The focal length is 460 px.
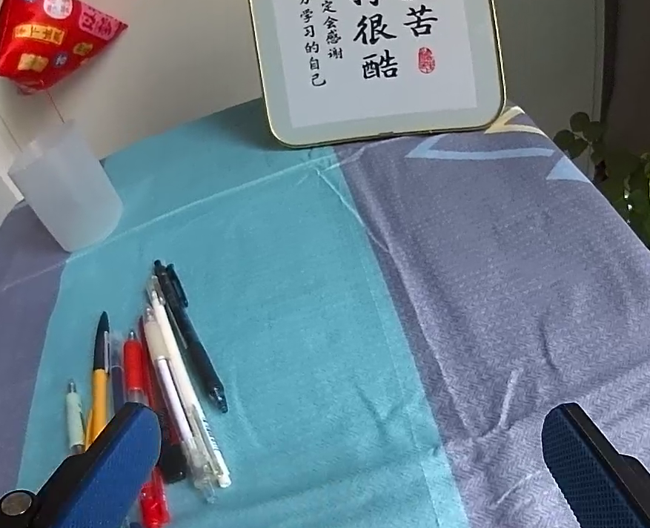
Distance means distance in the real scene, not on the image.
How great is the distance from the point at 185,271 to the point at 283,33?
204mm

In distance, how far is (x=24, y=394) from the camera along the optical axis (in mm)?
264

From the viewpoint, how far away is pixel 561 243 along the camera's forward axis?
234 mm

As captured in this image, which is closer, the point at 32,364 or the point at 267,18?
the point at 32,364

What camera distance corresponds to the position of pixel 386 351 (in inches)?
8.65

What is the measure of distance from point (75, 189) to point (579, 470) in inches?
15.01

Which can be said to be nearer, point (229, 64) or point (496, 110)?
point (496, 110)

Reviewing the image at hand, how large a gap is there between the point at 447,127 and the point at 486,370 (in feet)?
0.680

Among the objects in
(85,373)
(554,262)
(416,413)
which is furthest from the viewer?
(85,373)

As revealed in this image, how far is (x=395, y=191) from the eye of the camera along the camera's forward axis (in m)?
0.302

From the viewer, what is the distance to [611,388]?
168 mm

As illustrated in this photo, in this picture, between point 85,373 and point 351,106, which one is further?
point 351,106

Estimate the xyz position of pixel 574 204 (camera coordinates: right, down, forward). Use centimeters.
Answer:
(15.3, -3.8, 25.0)

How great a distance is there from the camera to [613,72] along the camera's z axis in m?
0.700

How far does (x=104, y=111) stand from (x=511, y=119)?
24.43 inches

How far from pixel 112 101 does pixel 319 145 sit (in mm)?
470

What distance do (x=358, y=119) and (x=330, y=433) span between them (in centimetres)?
24.6

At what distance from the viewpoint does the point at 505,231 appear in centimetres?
25.3

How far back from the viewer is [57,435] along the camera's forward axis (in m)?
0.233

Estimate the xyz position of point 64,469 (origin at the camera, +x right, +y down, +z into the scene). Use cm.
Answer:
(-5.4, 4.1, 7.6)

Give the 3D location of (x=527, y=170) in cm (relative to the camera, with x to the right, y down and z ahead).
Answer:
(13.5, -6.3, 28.2)

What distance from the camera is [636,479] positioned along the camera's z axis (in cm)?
6.5

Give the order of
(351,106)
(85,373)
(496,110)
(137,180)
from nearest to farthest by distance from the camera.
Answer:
(85,373)
(496,110)
(351,106)
(137,180)
